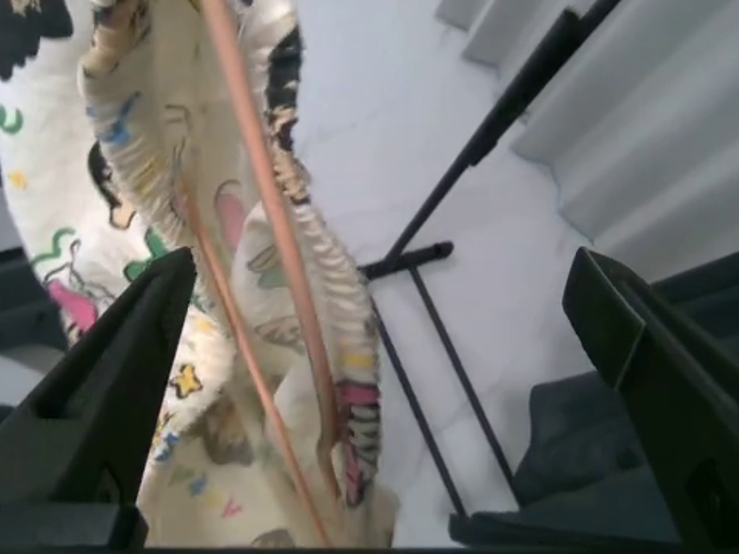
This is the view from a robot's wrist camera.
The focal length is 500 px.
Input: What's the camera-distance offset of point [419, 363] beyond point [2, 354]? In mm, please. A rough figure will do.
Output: 869 millimetres
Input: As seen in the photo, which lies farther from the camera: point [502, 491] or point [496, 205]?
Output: point [496, 205]
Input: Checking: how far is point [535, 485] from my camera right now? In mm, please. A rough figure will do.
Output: 761 millimetres
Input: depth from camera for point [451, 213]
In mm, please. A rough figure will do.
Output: 1378 millimetres
